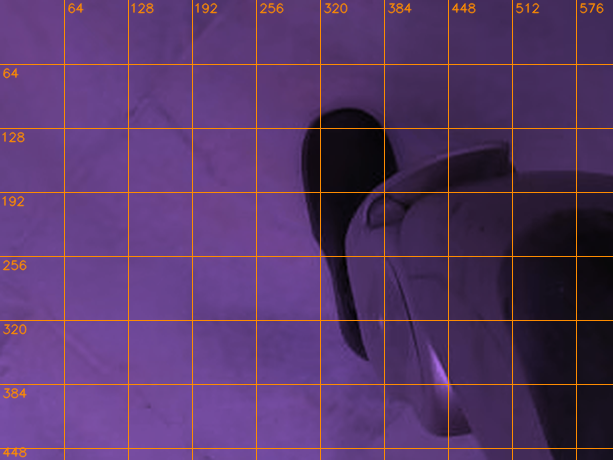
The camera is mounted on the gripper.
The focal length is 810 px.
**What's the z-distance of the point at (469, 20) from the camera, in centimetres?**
~58.8 centimeters.

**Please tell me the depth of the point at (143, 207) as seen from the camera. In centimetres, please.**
~59.9 centimeters.

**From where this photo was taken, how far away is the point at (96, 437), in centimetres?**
~62.9 centimeters.

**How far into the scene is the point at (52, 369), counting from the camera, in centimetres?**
~61.8 centimeters.

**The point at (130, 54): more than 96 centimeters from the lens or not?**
Nope.

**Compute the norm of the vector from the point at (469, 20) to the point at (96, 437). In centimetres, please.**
~42.6 centimeters.

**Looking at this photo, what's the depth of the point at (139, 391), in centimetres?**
~62.5 centimeters.

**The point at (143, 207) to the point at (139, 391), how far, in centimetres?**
~14.8 centimeters.

